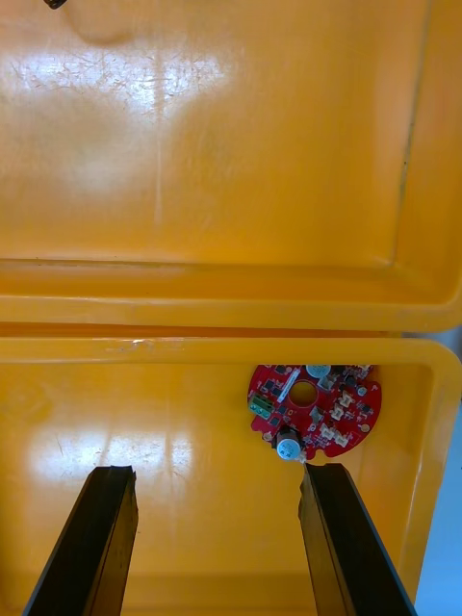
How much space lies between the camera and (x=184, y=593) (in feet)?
1.073

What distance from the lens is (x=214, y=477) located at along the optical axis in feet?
0.962

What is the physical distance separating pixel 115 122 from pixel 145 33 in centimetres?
5.1

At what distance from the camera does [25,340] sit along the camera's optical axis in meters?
0.186

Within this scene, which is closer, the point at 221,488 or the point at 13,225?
the point at 13,225

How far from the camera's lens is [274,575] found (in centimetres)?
32.3

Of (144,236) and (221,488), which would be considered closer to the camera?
(144,236)

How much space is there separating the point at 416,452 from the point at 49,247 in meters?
0.256

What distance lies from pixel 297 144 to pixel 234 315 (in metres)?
0.115

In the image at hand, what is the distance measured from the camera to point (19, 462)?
0.948 feet

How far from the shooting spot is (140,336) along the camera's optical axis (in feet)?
0.623

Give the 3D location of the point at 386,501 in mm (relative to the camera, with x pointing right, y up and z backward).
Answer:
(110, -135, -249)

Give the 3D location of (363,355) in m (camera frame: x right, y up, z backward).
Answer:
(0.073, -0.029, -0.194)

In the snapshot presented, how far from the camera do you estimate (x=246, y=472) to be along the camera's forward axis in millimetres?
292

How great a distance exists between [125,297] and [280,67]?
0.518 feet

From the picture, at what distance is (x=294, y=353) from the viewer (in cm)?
19.3

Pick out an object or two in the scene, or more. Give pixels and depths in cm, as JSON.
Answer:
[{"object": "yellow bin", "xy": [144, 451], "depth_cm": 28.6}]

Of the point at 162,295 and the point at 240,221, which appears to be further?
the point at 240,221
